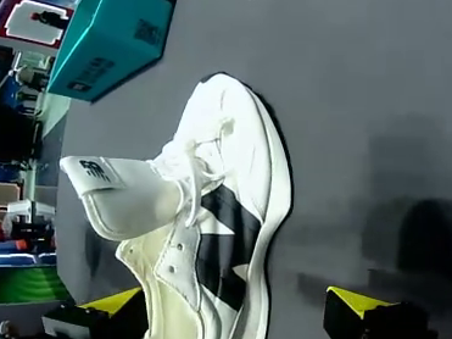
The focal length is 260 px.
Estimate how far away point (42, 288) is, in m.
3.361
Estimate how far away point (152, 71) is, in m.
0.399
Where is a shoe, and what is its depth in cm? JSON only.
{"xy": [196, 212], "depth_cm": 18.3}
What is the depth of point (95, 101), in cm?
58.8
